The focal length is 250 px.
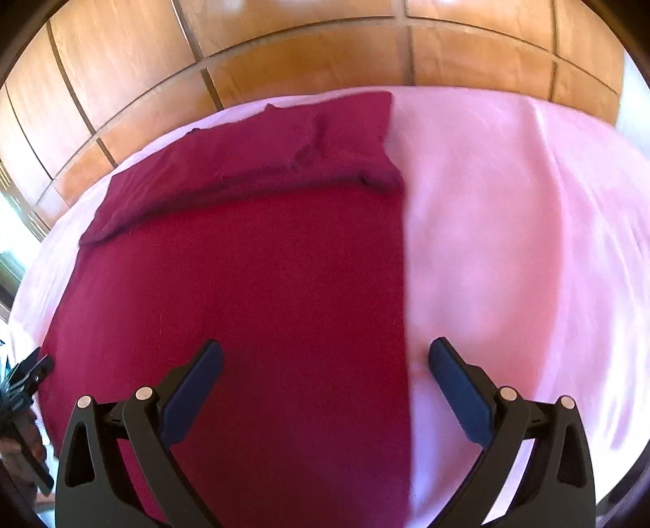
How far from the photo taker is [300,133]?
207 millimetres

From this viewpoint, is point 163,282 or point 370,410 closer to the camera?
point 370,410

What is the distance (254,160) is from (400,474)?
0.241 metres

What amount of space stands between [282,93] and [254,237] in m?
0.397

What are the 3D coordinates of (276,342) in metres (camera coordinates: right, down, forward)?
(-0.024, 0.037, 0.124)

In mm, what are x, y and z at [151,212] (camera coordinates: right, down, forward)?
(-176, -59, 208)

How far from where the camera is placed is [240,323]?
0.134 metres

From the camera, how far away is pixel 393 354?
11.3 cm

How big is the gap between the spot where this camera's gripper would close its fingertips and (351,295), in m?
0.027

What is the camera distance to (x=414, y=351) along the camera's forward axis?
0.369 ft

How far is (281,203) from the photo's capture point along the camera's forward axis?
176 millimetres

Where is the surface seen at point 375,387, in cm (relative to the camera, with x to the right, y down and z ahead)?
(2.4, 5.4, 10.5)

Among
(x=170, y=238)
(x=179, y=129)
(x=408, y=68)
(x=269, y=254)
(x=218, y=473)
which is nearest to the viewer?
(x=218, y=473)

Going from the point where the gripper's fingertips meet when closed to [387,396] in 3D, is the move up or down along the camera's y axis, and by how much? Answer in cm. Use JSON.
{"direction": "down", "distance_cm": 2.1}

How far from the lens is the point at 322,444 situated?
0.308ft

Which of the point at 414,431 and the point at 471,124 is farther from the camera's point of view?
the point at 471,124

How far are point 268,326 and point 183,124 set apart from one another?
549 mm

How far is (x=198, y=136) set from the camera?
0.249m

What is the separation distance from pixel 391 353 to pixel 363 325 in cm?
2.0

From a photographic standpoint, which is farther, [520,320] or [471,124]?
[471,124]

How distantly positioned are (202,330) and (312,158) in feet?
0.486

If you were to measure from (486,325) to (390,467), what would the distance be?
86 mm

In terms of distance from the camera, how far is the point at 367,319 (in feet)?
0.405

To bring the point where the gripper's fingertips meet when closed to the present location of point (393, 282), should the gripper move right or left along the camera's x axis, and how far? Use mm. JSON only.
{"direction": "right", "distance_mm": 37}

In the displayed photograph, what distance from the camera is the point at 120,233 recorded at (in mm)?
220

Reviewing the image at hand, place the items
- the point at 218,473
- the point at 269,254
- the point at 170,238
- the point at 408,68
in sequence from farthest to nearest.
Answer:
the point at 408,68
the point at 170,238
the point at 269,254
the point at 218,473

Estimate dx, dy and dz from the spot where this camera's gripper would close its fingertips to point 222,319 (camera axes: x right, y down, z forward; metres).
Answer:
(-0.061, -0.007, 0.008)
